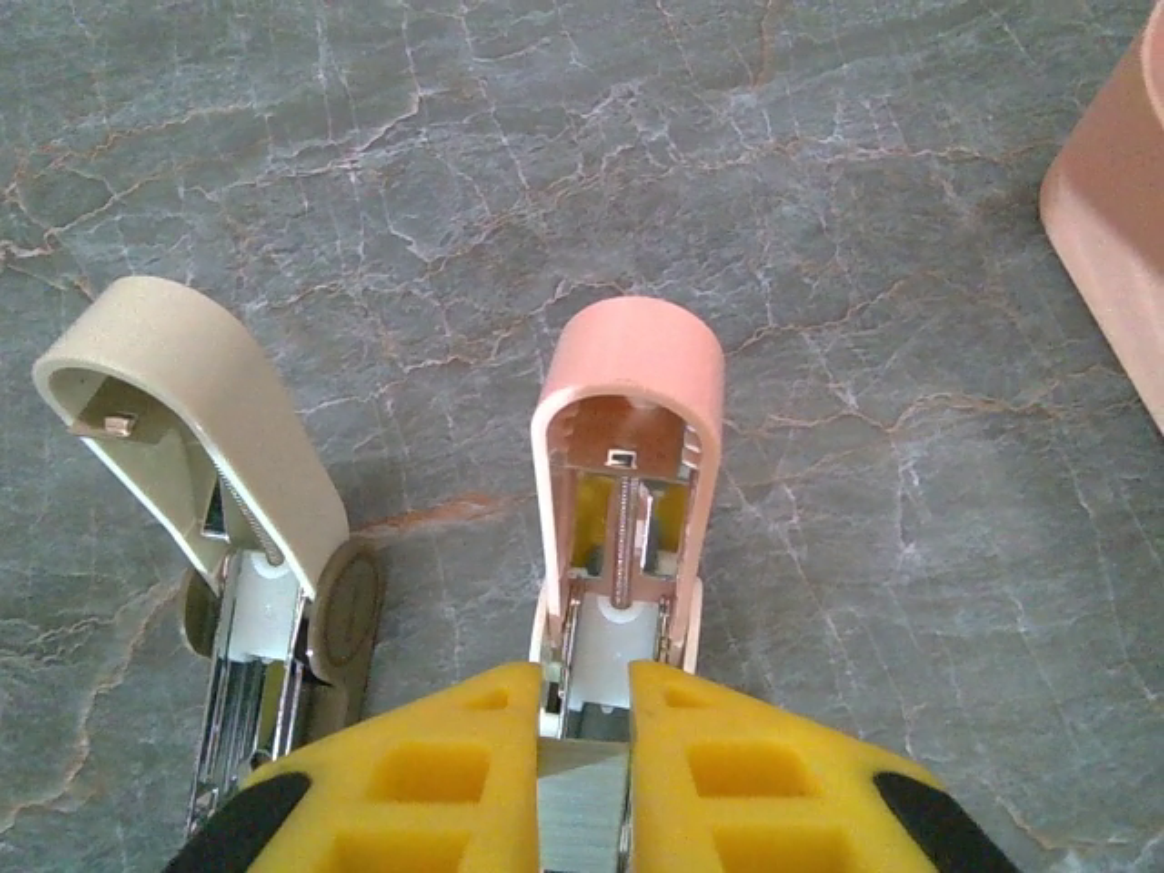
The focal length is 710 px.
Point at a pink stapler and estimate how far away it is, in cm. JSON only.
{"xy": [628, 417], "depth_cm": 8.5}
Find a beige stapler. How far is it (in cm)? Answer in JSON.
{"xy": [155, 377], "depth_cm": 8.3}
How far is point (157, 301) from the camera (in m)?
0.088
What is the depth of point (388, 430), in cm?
15.1
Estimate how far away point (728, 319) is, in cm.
14.8
